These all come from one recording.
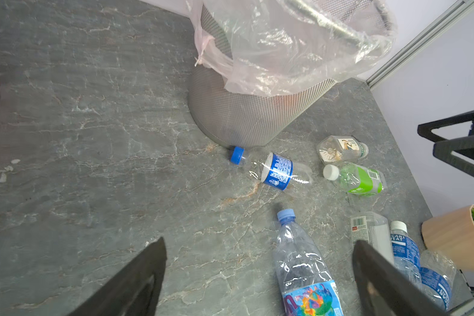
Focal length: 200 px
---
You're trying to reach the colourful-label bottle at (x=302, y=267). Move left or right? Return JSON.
{"answer": "right"}
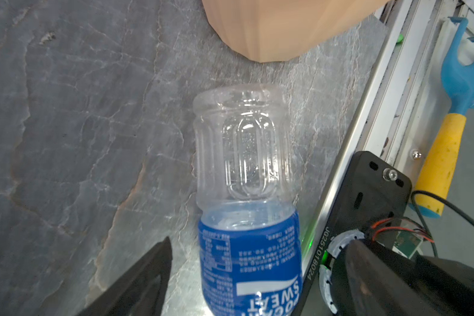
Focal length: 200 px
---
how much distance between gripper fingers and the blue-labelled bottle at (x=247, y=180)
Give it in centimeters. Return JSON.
{"answer_cm": 3.3}
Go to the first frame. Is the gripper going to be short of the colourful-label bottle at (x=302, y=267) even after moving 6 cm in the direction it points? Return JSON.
{"answer": true}
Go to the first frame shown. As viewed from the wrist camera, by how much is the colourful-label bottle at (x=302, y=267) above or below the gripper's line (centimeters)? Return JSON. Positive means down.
{"down_cm": 21.7}
